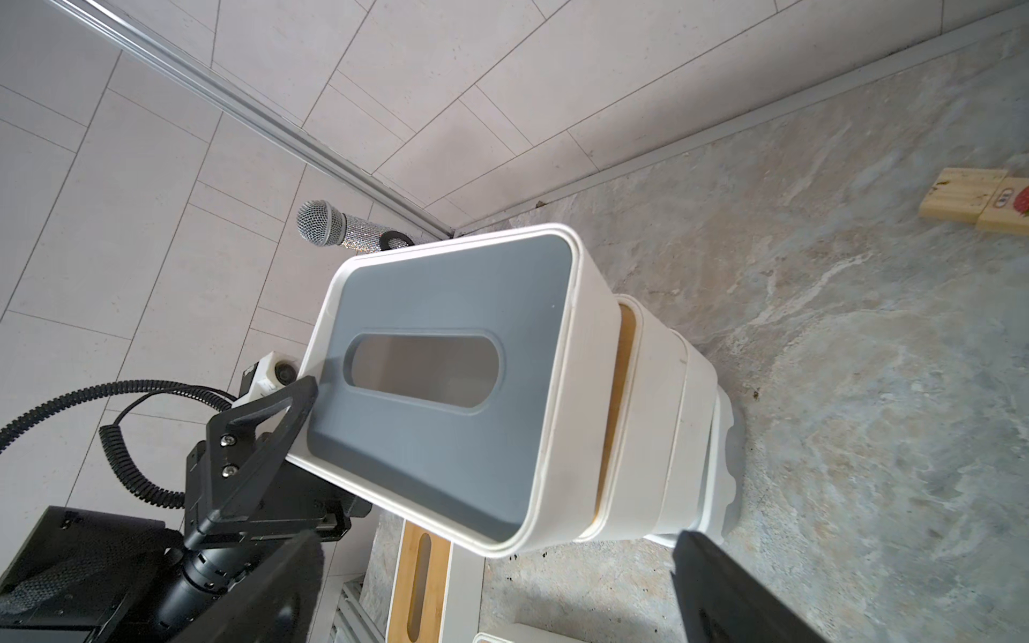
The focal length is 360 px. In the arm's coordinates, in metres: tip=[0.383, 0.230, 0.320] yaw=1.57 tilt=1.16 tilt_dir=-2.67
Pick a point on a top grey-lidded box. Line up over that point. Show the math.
Top grey-lidded box: at (469, 443)
Spot straight below the gripper: (782, 549)
Gap right in the picture ≈ -0.048 m
Gap up in the picture ≈ 0.038 m
Picture right, in the arm's axes = (cos(yaw), sin(yaw)) = (cos(1.57), sin(1.57)) = (0.001, 1.000)
Picture up, in the arm's axes = (-sin(yaw), cos(yaw)) = (-1.000, 0.001)
Move = gap right * picture right + gap up * picture up = -0.048 * (0.001, 1.000) + 0.038 * (-1.000, 0.001) = (-0.038, -0.048) m
Target = tip + move = (0.383, 0.230) + (-0.038, -0.048) = (0.345, 0.182) m
Length of the move = sqrt((-0.038)^2 + (-0.048)^2) = 0.061 m
Already lined up (within 0.02 m)? 0.061 >= 0.02, so no
